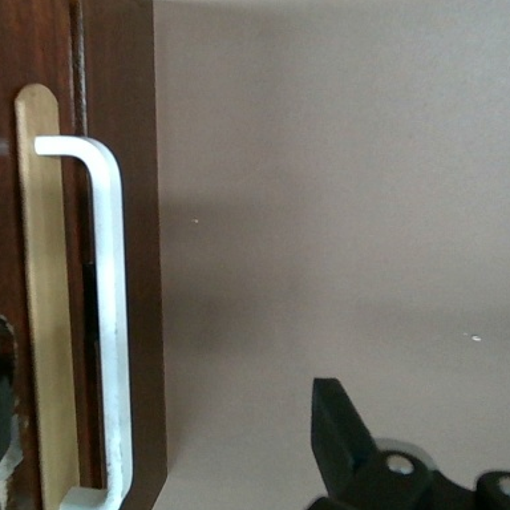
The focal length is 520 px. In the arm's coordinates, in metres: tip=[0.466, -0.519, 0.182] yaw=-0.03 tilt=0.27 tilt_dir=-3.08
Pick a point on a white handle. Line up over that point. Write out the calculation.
White handle: at (84, 504)
Where the gripper would land: (253, 270)
Error right in the image ≈ -0.049 m
Error up in the image ≈ -0.068 m
Image right, in the arm's axes = (cos(yaw), sin(yaw)) = (cos(-0.03), sin(-0.03)) = (1.000, -0.030)
Image up, in the arm's axes = (-sin(yaw), cos(yaw)) = (0.030, 1.000)
Move = error right × image right + error up × image up = -0.049 × (1.000, -0.030) + (-0.068) × (0.030, 1.000) = (-0.051, -0.067) m
Target = tip + move = (0.466, -0.519) + (-0.051, -0.067) = (0.415, -0.586) m
Length of the move = √((-0.051)² + (-0.067)²) = 0.084 m
Lined up to begin with (within 0.02 m)? 0.084 ≥ 0.02, so no
